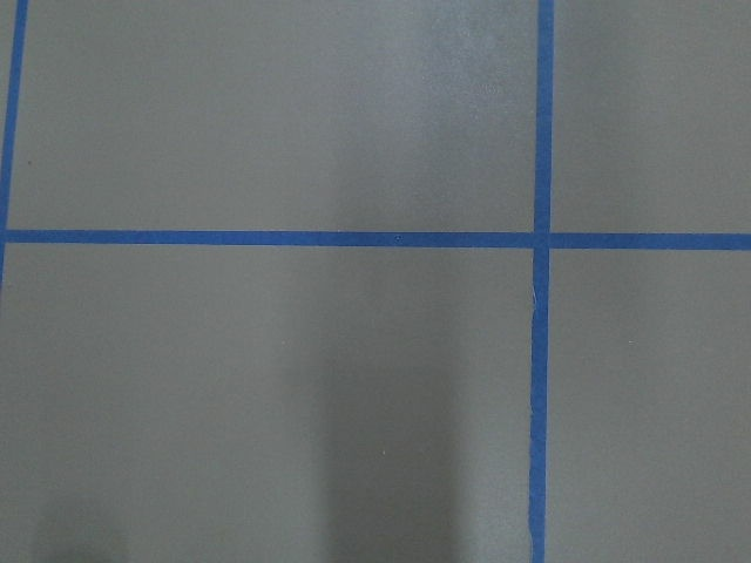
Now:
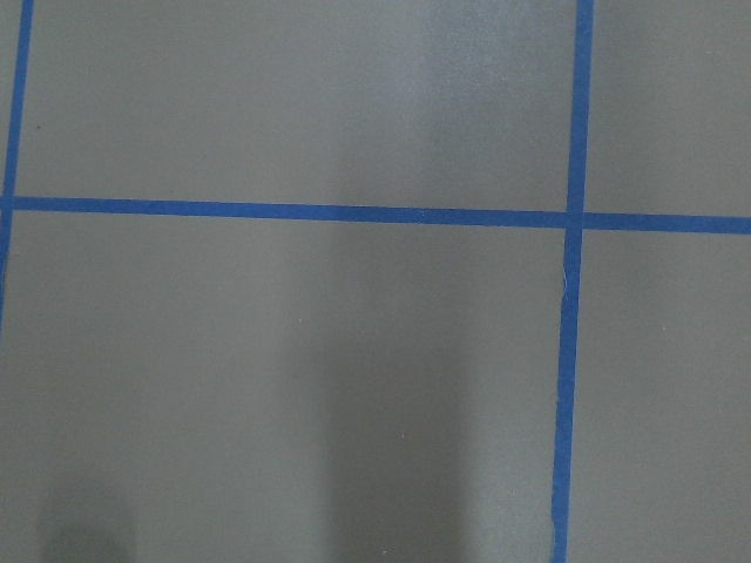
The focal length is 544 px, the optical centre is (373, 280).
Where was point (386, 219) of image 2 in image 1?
[364, 244]
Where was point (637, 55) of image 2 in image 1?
[597, 83]
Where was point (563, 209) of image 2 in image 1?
[531, 230]
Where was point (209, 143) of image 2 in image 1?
[193, 174]
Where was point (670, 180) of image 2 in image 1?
[631, 200]
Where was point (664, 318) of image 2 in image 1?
[630, 332]
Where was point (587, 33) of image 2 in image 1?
[549, 63]
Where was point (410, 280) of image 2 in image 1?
[388, 301]
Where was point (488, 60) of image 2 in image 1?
[457, 90]
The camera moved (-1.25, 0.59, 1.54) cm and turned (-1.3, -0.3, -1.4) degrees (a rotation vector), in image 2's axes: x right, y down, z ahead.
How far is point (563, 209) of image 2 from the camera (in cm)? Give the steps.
In image 1: (531, 230)
Lens distortion: small
With the camera's turn undone = (531, 230) rotated by (1.3, 0.3, 1.4) degrees = (536, 221)
Parallax in x = 536 − 563 = -27 px
Pixels from centre = 536 − 373 = 163 px
Depth = (focal length × move right − pixels from centre × move ahead) ÷ parallax = (544 × (-1.25) − 163 × 1.54) ÷ (-27) = (-680 − 251.02) ÷ (-27) = -931.02 ÷ (-27) = 34.5 cm
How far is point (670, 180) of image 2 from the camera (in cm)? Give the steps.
In image 1: (631, 200)
Lens distortion: small
With the camera's turn undone = (631, 200) rotated by (1.3, 0.3, 1.4) degrees = (637, 194)
Parallax in x = 637 − 670 = -33 px
Pixels from centre = 637 − 373 = 264 px
Depth = (focal length × move right − pixels from centre × move ahead) ÷ parallax = (544 × (-1.25) − 264 × 1.54) ÷ (-33) = (-680 − 406.56) ÷ (-33) = -1086.56 ÷ (-33) = 32.9 cm
